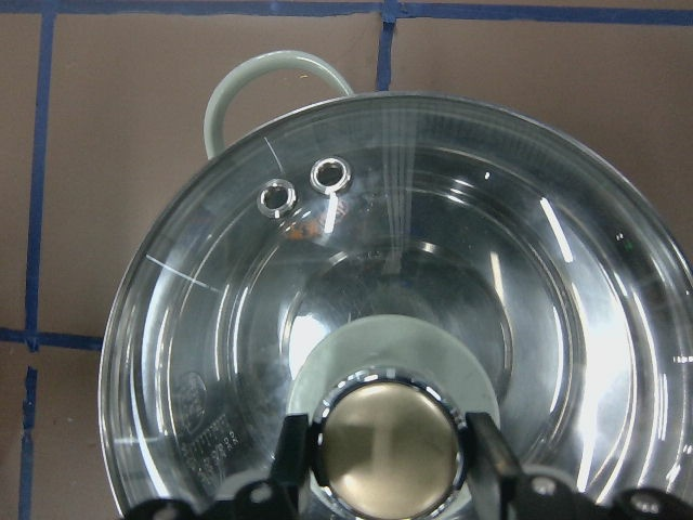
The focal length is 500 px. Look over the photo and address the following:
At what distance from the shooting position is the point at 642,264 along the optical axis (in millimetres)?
194

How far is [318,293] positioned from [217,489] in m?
0.108

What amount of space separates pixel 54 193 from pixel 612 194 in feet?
1.163

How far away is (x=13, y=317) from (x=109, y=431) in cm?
21.4

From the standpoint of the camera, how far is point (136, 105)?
349mm

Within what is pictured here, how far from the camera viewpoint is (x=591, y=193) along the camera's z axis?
195 mm

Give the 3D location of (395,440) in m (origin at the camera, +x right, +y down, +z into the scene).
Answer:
(0.012, 0.052, 0.143)

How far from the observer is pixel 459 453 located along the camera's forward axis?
0.464 ft

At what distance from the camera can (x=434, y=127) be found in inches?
8.36

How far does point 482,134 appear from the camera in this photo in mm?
208

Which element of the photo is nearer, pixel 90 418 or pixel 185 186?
pixel 185 186

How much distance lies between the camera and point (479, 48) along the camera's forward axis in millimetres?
325

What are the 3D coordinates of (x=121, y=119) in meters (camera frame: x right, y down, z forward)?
(-0.162, -0.096, 0.350)

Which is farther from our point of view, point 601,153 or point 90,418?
point 90,418

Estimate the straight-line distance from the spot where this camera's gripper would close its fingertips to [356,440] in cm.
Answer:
2.0

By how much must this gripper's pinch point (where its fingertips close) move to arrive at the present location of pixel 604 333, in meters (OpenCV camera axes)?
(0.097, -0.027, 0.054)

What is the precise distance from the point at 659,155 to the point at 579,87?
0.066 meters

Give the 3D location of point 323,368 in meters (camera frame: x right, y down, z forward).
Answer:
(-0.010, 0.038, 0.171)

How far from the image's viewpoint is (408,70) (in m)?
0.330

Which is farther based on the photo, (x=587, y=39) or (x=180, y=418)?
(x=587, y=39)

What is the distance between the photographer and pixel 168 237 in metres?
0.213

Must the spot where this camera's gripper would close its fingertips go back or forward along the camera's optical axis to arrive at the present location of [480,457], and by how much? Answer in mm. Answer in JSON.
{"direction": "back", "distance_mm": 25}

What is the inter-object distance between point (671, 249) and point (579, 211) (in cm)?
3.5

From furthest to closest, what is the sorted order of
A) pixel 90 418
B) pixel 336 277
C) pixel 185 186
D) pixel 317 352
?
pixel 90 418 > pixel 336 277 > pixel 185 186 > pixel 317 352

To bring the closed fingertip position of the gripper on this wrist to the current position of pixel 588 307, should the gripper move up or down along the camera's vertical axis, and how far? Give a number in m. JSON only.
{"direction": "up", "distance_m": 0.038}

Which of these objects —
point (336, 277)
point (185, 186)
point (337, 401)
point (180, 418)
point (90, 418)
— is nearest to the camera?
point (337, 401)

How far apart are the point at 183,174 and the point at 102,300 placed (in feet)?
0.351
